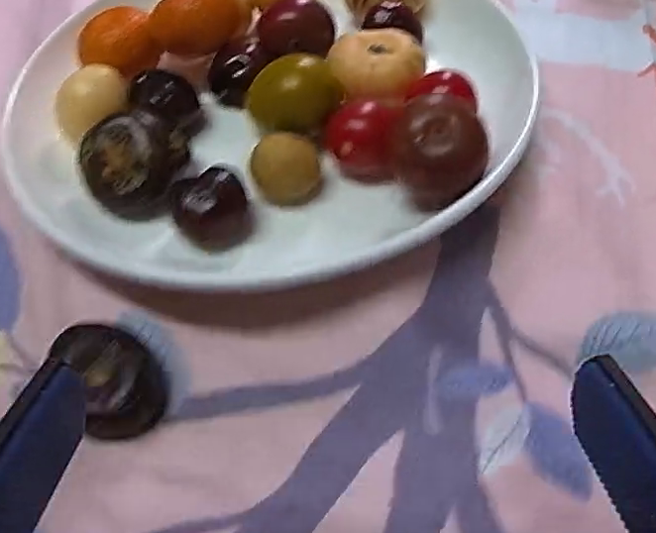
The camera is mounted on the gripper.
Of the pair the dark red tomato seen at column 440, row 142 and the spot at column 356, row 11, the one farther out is the spot at column 356, row 11.
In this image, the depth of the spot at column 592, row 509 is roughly 170 millimetres.
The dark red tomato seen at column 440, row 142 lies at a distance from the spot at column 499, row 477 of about 118 millimetres.
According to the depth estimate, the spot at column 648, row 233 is 230 millimetres from the camera.
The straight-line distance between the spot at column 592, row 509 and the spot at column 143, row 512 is 143 millimetres.
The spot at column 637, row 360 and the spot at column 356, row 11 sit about 229 millimetres from each other.
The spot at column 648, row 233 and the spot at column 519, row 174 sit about 63 millimetres from each other.
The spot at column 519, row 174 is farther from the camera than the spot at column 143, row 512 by 73 millimetres.
